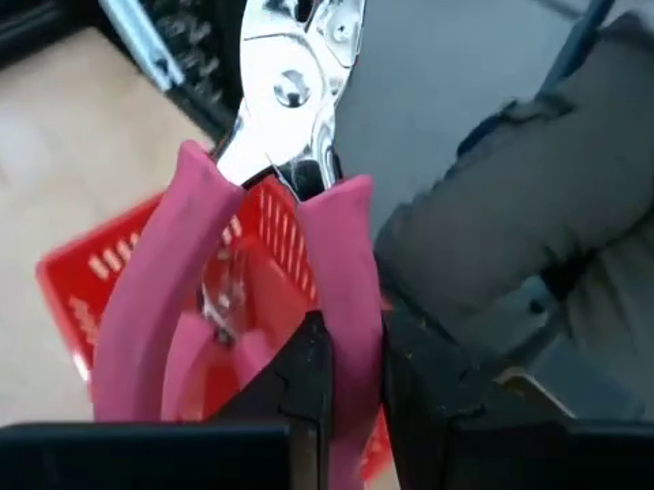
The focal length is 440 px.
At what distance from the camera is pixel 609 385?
16.0 cm

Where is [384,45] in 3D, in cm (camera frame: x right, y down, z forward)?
(18.7, -65.0, 144.8)

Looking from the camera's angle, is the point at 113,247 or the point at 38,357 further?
the point at 38,357

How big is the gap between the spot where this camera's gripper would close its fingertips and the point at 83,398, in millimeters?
167

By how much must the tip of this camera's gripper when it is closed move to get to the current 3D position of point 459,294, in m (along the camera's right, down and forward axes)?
(0.141, 0.035, 0.385)

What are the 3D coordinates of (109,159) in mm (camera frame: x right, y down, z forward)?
(-142, -56, 282)

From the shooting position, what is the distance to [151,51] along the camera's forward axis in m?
0.299

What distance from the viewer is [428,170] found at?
119.8 centimetres

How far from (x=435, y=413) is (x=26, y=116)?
347 millimetres

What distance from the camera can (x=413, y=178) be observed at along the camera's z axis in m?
1.186

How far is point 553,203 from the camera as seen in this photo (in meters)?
0.496

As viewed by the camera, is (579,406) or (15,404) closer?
(579,406)

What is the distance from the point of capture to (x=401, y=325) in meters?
0.095

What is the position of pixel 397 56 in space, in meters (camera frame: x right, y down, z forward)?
(0.222, -0.602, 1.422)

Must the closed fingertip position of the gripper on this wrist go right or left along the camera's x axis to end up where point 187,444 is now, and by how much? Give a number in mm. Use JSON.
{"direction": "left", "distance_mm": 17}

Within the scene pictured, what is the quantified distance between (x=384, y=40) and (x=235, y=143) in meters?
1.534

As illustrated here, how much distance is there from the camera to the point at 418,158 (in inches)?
48.00

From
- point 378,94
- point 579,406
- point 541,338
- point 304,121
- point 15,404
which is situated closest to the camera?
point 304,121

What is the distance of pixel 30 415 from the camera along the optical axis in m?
0.202

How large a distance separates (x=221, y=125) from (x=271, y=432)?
0.932ft

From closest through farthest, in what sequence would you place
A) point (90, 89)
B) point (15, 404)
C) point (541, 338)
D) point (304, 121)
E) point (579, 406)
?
point (304, 121) → point (579, 406) → point (541, 338) → point (15, 404) → point (90, 89)

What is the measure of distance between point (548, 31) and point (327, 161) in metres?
1.734

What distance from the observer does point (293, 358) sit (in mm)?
77

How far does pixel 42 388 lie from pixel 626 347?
0.538 meters

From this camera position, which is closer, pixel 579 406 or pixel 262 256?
pixel 579 406

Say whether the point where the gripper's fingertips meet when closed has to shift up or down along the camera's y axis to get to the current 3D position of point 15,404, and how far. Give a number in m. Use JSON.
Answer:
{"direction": "down", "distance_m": 0.057}
